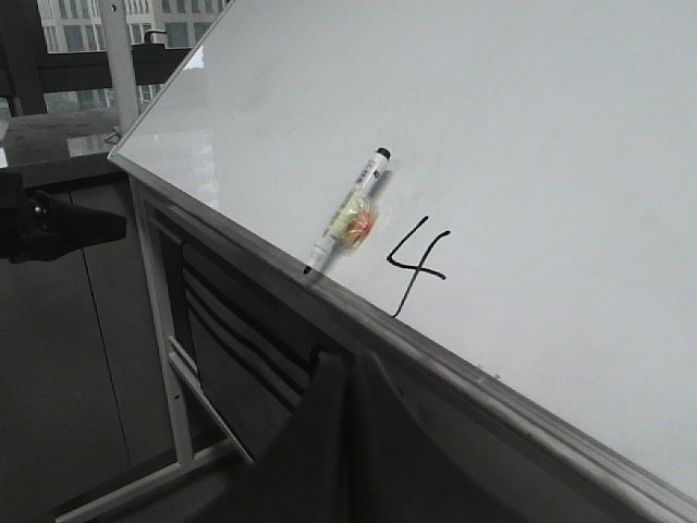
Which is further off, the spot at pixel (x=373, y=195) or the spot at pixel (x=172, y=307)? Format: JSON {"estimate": "spot at pixel (x=172, y=307)"}
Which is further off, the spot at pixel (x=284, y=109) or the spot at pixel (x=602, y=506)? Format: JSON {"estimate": "spot at pixel (x=284, y=109)"}
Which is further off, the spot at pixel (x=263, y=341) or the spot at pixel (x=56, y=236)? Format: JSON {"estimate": "spot at pixel (x=263, y=341)"}
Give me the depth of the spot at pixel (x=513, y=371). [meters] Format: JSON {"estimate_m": 0.326}
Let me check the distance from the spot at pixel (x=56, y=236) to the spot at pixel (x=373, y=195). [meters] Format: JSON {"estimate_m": 0.259}
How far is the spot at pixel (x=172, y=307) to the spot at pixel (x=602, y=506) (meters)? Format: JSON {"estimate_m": 0.980}
